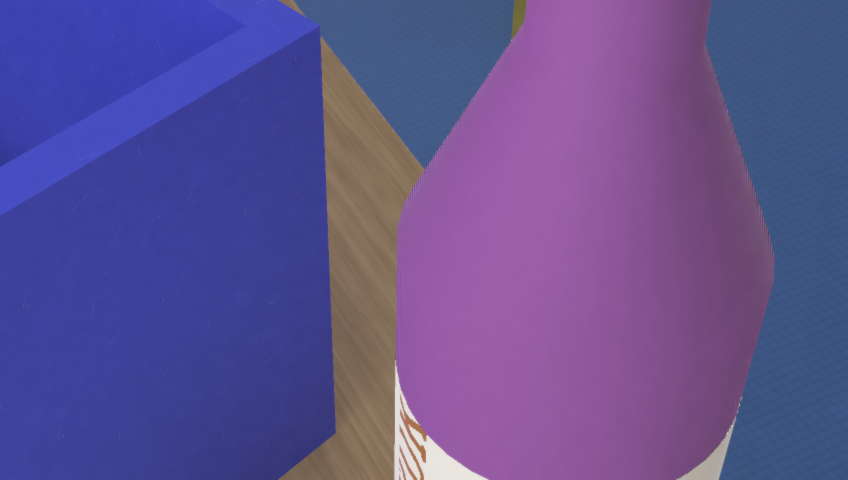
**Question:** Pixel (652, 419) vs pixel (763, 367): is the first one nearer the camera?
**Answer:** Yes

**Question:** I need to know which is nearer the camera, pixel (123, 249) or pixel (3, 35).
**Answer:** Pixel (123, 249)

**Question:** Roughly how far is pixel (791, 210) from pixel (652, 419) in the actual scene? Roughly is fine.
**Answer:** Roughly 141 cm

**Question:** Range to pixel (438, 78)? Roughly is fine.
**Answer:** Roughly 179 cm

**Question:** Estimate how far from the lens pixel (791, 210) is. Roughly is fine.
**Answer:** Roughly 163 cm

